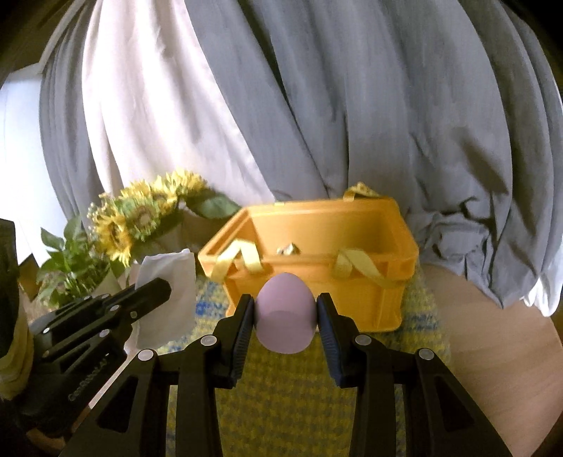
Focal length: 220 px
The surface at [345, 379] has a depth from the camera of 2.5 inches.
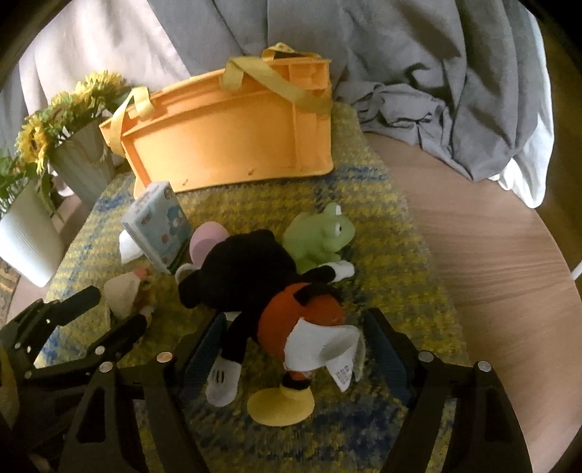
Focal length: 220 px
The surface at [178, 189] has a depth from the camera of 10.2 inches.
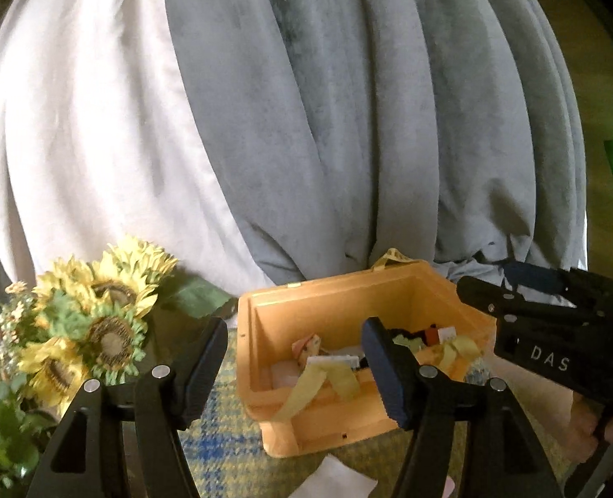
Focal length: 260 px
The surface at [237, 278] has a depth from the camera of 15.9 inches.
